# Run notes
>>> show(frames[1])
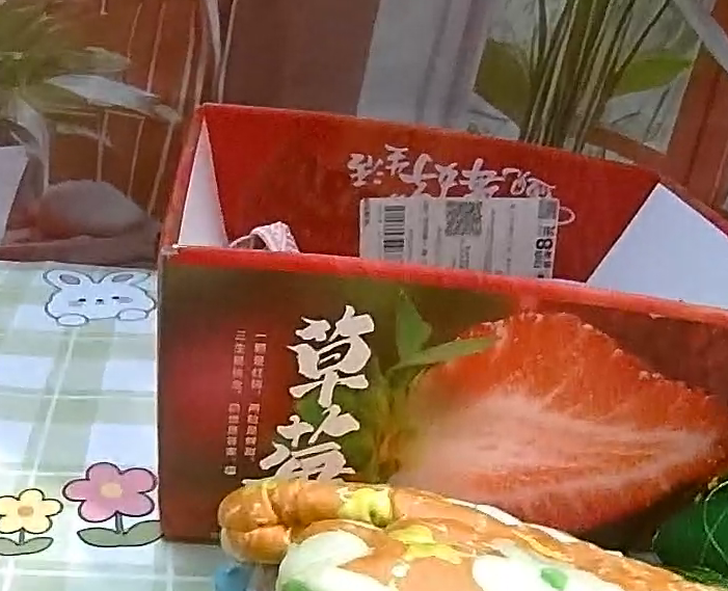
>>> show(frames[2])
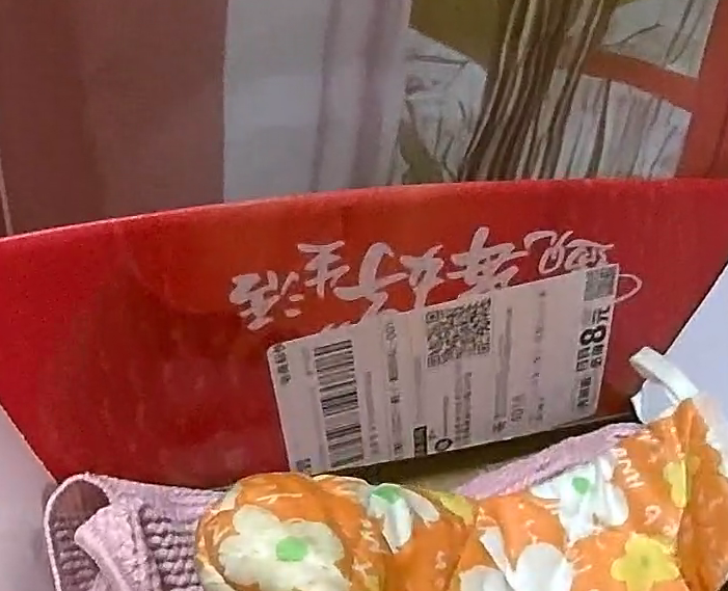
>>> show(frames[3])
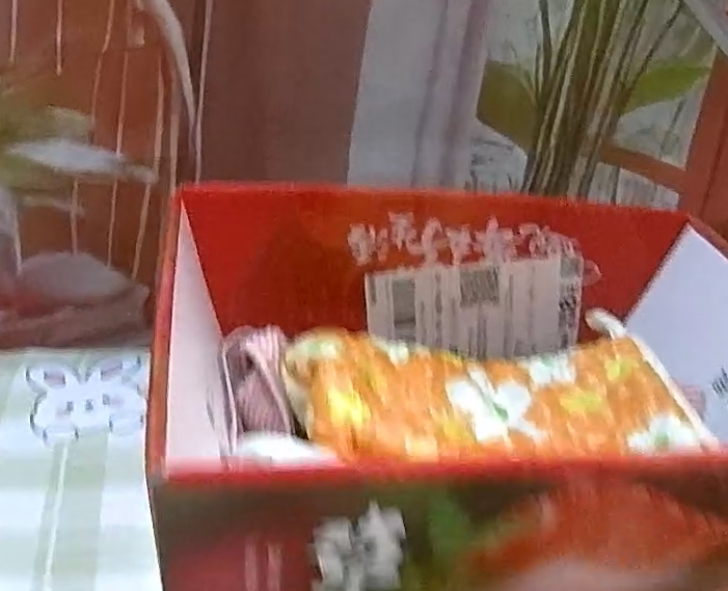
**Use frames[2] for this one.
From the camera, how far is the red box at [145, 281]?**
Around 21.6 cm.

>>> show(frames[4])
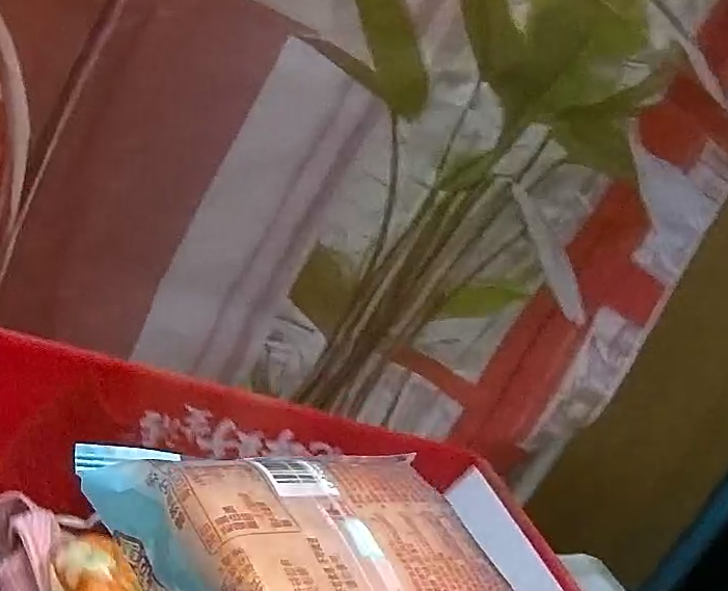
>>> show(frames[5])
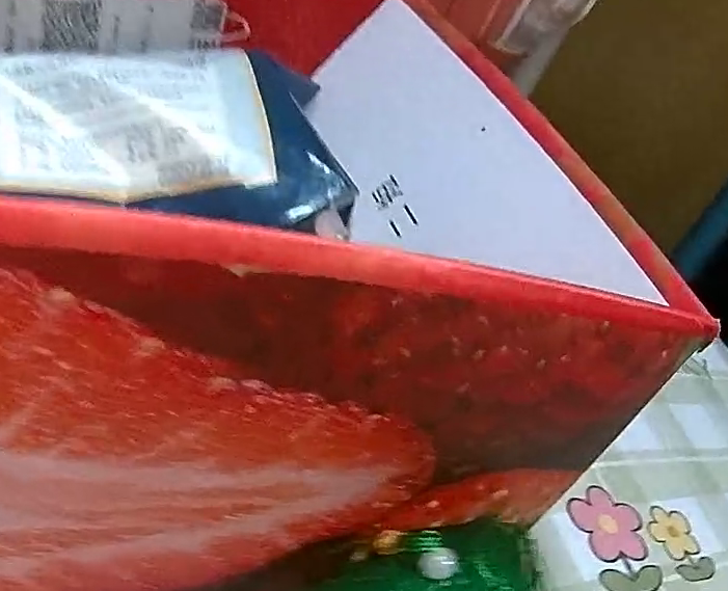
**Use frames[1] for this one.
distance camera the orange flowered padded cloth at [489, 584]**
Around 16.8 cm.

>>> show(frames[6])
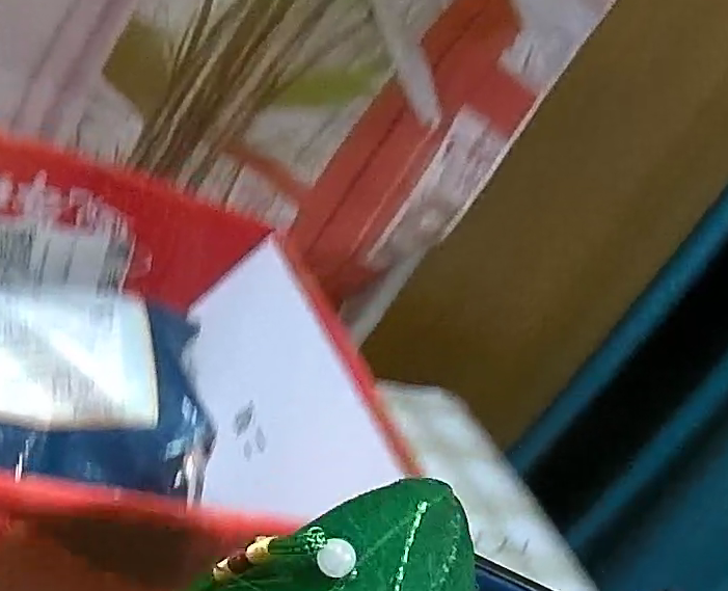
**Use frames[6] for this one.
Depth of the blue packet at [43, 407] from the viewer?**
Around 26.3 cm.

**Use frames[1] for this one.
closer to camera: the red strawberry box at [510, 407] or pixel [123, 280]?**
The red strawberry box at [510, 407].

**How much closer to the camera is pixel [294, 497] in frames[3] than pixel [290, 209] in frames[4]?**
32.4 cm.

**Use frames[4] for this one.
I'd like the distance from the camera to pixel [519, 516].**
Around 42.5 cm.

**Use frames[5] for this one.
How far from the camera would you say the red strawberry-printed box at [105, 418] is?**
Around 13.1 cm.

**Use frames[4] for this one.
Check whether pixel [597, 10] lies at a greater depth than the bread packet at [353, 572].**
Yes.

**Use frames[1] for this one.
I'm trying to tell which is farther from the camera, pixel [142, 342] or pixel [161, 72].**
Pixel [161, 72].

